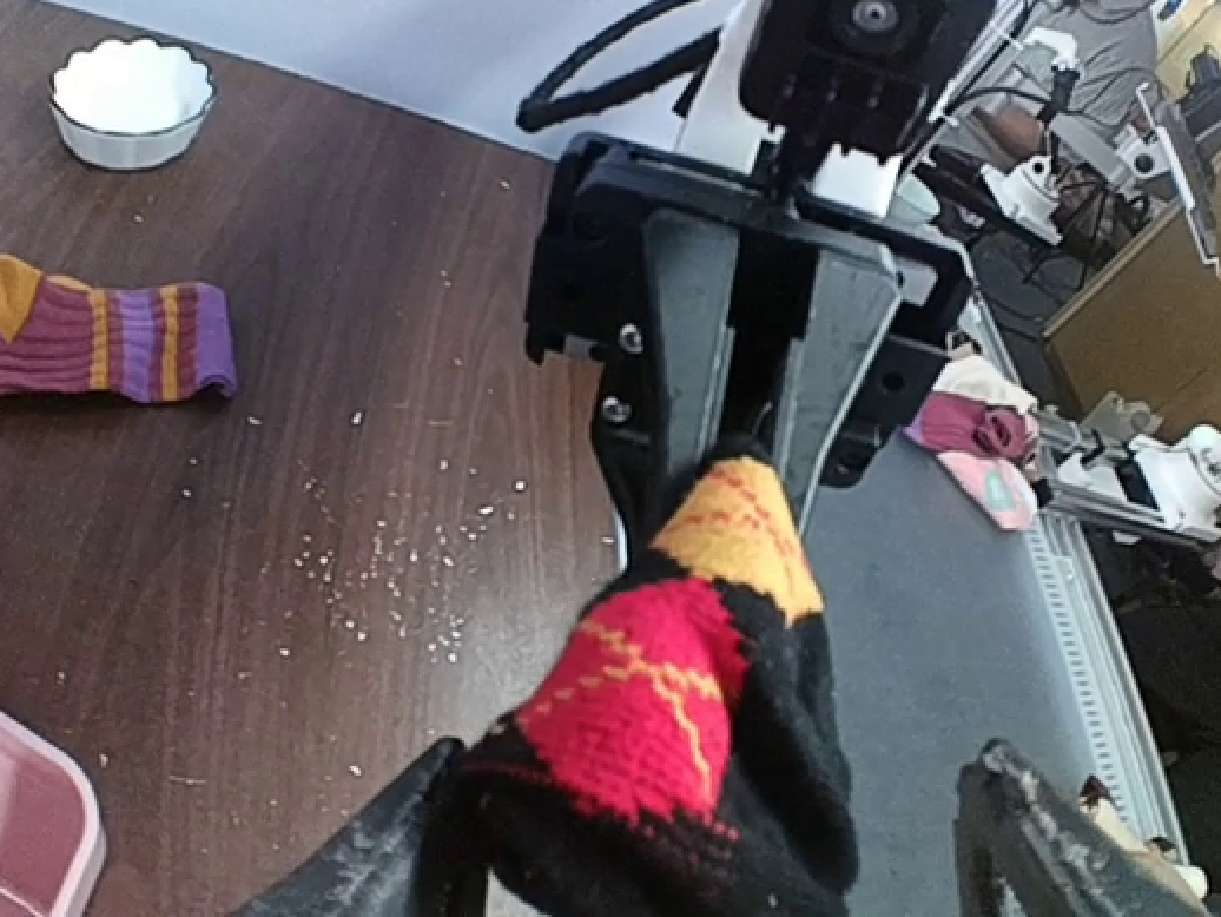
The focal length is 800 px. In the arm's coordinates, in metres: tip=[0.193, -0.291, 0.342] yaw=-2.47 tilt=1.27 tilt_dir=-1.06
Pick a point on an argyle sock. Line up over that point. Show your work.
Argyle sock: at (665, 781)
Going straight down, the gripper lands at: (725, 787)
Offset right in the image ≈ -0.016 m
Offset up in the image ≈ -0.005 m
Image right, in the arm's axes = (cos(yaw), sin(yaw)) = (cos(-2.47), sin(-2.47)) = (-0.783, -0.622)
Image up, in the arm's axes = (-sin(yaw), cos(yaw)) = (0.622, -0.783)
Move = offset right · image right + offset up · image up = -0.016 · (-0.783, -0.622) + (-0.005) · (0.622, -0.783) = (0.009, 0.014) m
New position = tip + move = (0.193, -0.291) + (0.009, 0.014) = (0.202, -0.277) m
Length of the move = √(0.009² + 0.014²) = 0.017 m
Lined up already (within 0.02 m)? 0.017 < 0.02, so yes
